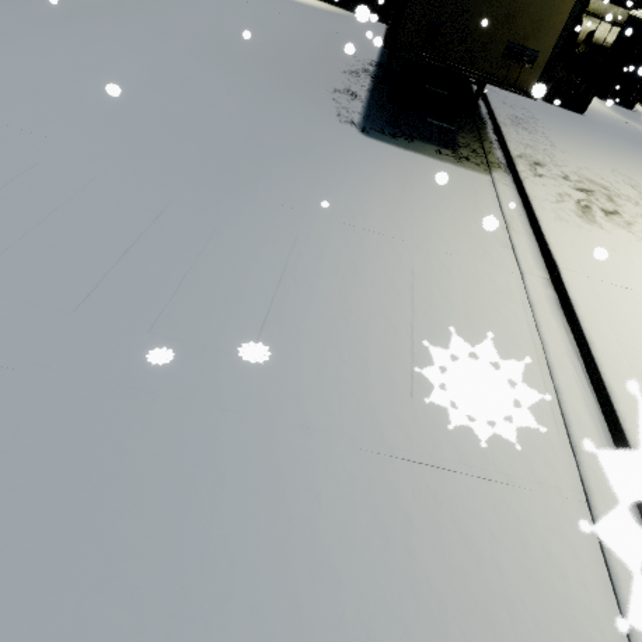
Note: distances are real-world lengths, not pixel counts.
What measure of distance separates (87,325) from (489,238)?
196 inches

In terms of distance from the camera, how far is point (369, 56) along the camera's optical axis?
38.1ft

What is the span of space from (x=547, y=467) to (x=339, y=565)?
1.94 meters

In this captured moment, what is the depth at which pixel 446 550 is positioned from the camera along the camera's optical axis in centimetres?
302

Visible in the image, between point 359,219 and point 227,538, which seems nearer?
point 227,538

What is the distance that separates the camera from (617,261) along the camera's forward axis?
19.5 feet

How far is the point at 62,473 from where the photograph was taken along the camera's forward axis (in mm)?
2943

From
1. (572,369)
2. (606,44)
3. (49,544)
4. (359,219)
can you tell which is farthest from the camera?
(606,44)

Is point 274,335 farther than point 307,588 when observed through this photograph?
Yes

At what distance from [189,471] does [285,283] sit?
2.04 meters

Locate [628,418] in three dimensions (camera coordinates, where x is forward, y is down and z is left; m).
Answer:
(3.77, 0.86, -2.74)

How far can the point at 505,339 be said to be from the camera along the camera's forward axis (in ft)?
15.2

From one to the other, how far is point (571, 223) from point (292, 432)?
561cm

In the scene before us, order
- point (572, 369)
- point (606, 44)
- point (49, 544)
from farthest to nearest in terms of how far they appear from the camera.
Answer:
point (606, 44), point (572, 369), point (49, 544)

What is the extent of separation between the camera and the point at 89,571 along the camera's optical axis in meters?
2.63

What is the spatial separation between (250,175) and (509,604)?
521cm

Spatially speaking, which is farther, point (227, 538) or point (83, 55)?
point (83, 55)

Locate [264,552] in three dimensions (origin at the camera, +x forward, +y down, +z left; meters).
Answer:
(2.82, 1.37, 0.32)

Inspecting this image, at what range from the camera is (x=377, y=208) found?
6.00 meters

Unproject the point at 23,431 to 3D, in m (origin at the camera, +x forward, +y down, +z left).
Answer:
(3.07, 0.67, 1.83)

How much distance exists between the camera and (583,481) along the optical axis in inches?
139

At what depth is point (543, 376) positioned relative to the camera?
14.3ft

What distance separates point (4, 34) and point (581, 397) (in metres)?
9.44
